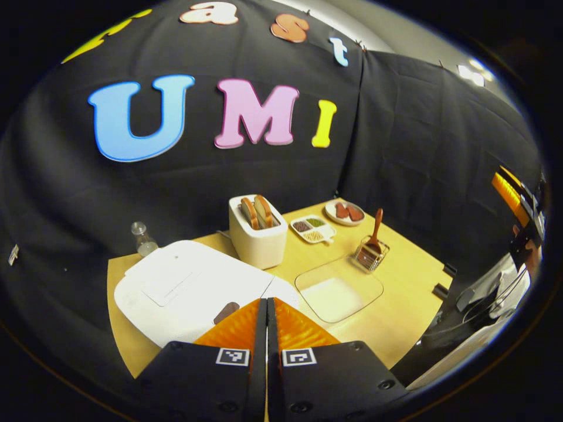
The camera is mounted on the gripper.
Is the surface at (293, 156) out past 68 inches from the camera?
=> nope
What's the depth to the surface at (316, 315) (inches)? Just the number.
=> 15.9
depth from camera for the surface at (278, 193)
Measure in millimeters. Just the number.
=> 878
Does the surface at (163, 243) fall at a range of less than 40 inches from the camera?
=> yep
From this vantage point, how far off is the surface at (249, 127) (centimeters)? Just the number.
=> 61.3
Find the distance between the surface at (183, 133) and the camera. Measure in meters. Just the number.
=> 0.479
